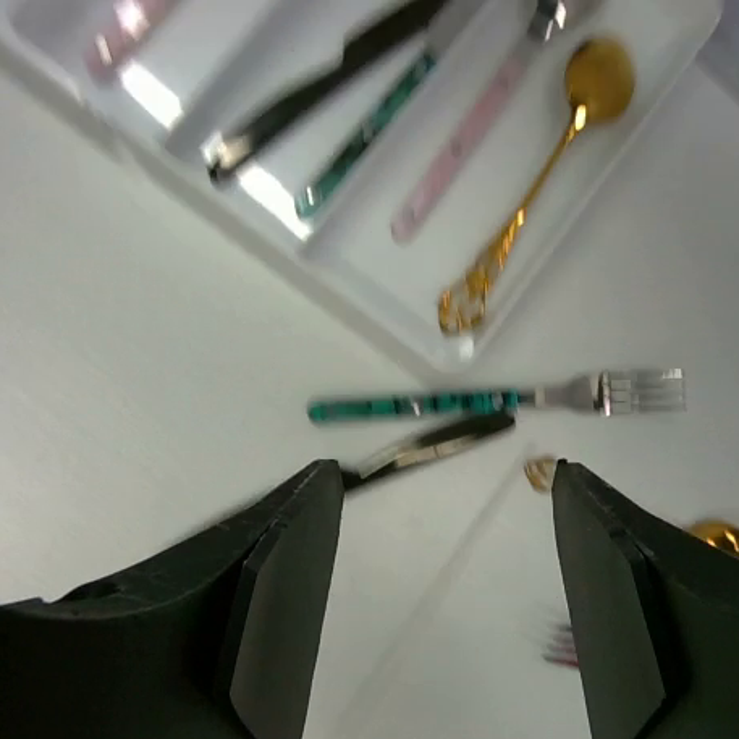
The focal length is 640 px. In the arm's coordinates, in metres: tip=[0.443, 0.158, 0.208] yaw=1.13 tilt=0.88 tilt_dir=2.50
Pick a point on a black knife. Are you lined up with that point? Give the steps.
Black knife: at (434, 447)
Where the gripper would land if lowered vertically: (363, 423)
Error right in the picture ≈ 0.039 m
Error up in the picture ≈ -0.014 m
Picture right, in the arm's axes = (cos(yaw), sin(yaw)) = (cos(1.13), sin(1.13)) = (0.427, 0.904)
Picture up, in the arm's axes = (-sin(yaw), cos(yaw)) = (-0.904, 0.427)
Move = error right × picture right + error up × picture up = 0.039 × (0.427, 0.904) + (-0.014) × (-0.904, 0.427) = (0.029, 0.029) m
New position = tip + move = (0.443, 0.158) + (0.029, 0.029) = (0.472, 0.187) m
Length of the move = √(0.029² + 0.029²) = 0.041 m
Lined up (within 0.02 m)? 0.041 ≥ 0.02, so no
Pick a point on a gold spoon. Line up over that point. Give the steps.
Gold spoon: at (553, 154)
Where the gripper would land if lowered vertically: (363, 423)
Error right in the picture ≈ 0.105 m
Error up in the picture ≈ 0.148 m
Picture right, in the arm's axes = (cos(yaw), sin(yaw)) = (cos(1.13), sin(1.13)) = (0.427, 0.904)
Picture up, in the arm's axes = (-sin(yaw), cos(yaw)) = (-0.904, 0.427)
Move = error right × picture right + error up × picture up = 0.105 × (0.427, 0.904) + 0.148 × (-0.904, 0.427) = (-0.089, 0.158) m
New position = tip + move = (0.443, 0.158) + (-0.089, 0.158) = (0.354, 0.316) m
Length of the move = √((-0.089)² + 0.158²) = 0.181 m
Lined up already (within 0.02 m)? 0.181 ≥ 0.02, so no
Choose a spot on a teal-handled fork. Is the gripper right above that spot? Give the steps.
Teal-handled fork: at (481, 398)
Where the gripper would land if lowered vertically: (363, 423)
Error right in the picture ≈ 0.064 m
Error up in the picture ≈ 0.012 m
Picture right, in the arm's axes = (cos(yaw), sin(yaw)) = (cos(1.13), sin(1.13)) = (0.427, 0.904)
Picture up, in the arm's axes = (-sin(yaw), cos(yaw)) = (-0.904, 0.427)
Move = error right × picture right + error up × picture up = 0.064 × (0.427, 0.904) + 0.012 × (-0.904, 0.427) = (0.016, 0.063) m
New position = tip + move = (0.443, 0.158) + (0.016, 0.063) = (0.459, 0.221) m
Length of the move = √(0.016² + 0.063²) = 0.065 m
Lined up (within 0.02 m)? 0.065 ≥ 0.02, so no
